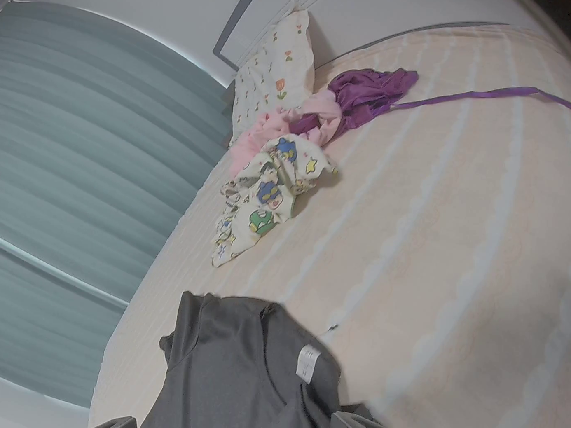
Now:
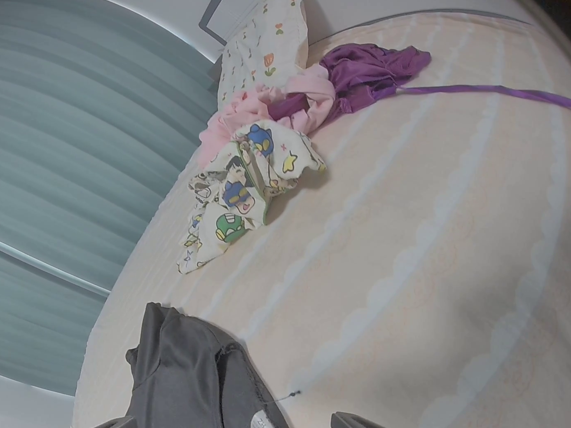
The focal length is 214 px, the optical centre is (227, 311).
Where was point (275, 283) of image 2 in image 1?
[306, 256]
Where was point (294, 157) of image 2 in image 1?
[315, 161]
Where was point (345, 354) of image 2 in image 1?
[369, 291]
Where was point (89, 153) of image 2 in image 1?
[111, 170]
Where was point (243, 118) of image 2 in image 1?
[269, 134]
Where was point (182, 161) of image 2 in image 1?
[198, 179]
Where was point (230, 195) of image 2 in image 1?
[263, 193]
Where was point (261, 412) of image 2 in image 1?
[307, 346]
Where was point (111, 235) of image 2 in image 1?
[129, 249]
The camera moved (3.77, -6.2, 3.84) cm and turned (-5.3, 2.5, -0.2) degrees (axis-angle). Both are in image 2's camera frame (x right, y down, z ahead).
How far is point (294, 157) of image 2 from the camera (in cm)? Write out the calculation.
Match in image 1: (315, 161)
Lens distortion: too large to triangulate
Estimated depth ≈ 17.3 cm
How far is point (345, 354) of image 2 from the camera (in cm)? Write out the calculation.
Match in image 1: (369, 291)
Lens distortion: too large to triangulate
Estimated depth ≈ 13.2 cm
